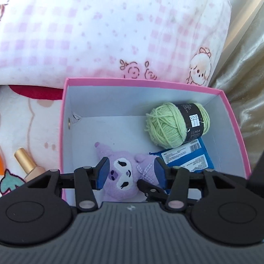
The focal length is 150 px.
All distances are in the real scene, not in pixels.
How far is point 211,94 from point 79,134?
0.260 m

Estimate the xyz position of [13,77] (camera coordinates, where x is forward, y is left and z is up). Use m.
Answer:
(0.182, 0.198, 0.088)

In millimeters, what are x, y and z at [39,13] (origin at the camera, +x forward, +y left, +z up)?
(140, 140, 177)

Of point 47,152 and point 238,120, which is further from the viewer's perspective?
point 238,120

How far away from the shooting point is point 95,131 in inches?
10.54

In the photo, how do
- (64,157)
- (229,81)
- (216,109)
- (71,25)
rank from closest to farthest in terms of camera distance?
1. (64,157)
2. (71,25)
3. (216,109)
4. (229,81)

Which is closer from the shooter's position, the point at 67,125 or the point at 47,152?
the point at 67,125

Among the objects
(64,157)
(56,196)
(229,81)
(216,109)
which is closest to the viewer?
(56,196)

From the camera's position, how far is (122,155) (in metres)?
0.231

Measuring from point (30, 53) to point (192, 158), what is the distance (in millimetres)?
343

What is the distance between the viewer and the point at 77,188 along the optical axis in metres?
0.074

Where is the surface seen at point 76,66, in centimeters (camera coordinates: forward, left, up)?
(22.8, 9.6, 11.1)

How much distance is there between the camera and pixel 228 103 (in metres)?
0.245

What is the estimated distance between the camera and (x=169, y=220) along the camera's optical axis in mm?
51

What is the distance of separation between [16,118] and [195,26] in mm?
409

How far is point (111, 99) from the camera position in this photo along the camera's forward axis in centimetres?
23.3

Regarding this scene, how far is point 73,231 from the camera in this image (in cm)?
4.3

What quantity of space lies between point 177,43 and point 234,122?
0.190 m

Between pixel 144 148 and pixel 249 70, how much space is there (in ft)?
1.568

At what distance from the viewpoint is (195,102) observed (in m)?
0.280

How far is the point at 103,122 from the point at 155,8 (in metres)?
0.240

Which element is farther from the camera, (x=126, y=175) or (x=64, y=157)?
(x=126, y=175)

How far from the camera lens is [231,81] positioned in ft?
1.440
